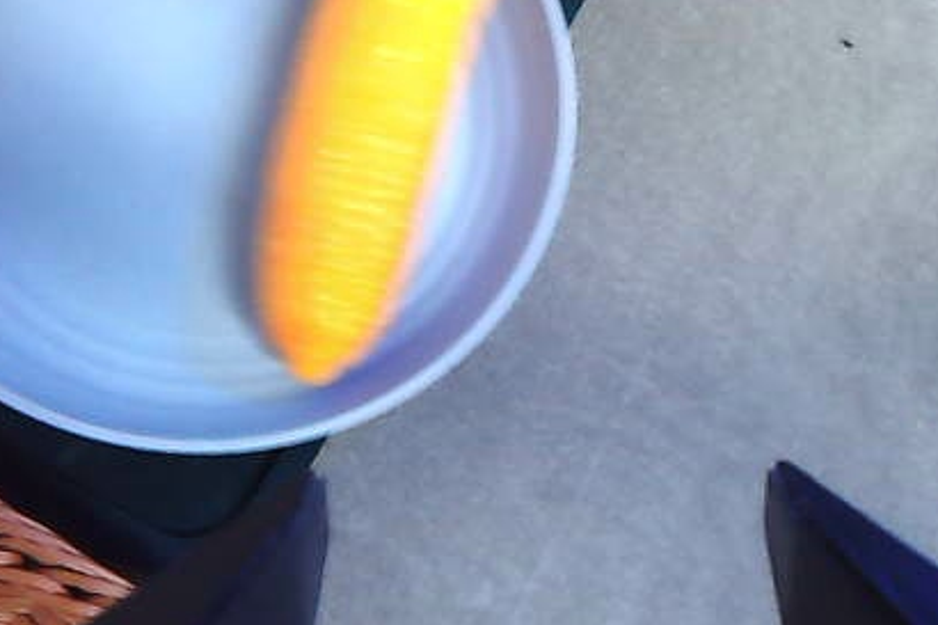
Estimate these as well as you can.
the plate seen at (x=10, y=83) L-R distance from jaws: left by 15.9 centimetres
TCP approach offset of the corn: 18.0 centimetres
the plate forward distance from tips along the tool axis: 19.9 centimetres
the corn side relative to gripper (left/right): left
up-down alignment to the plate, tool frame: up by 0.8 centimetres
